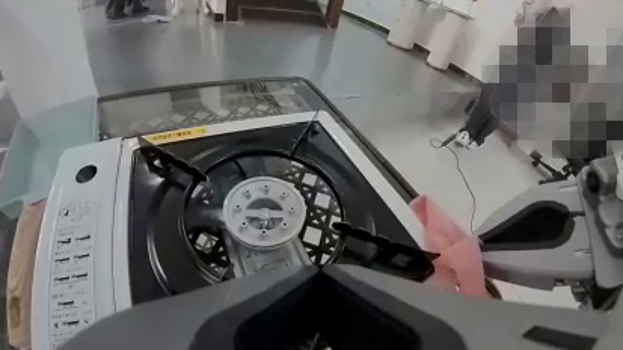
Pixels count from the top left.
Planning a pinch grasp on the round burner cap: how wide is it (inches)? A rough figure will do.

3 in

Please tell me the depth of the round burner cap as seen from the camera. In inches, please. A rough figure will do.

7 in

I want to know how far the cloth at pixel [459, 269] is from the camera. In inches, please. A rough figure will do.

6 in

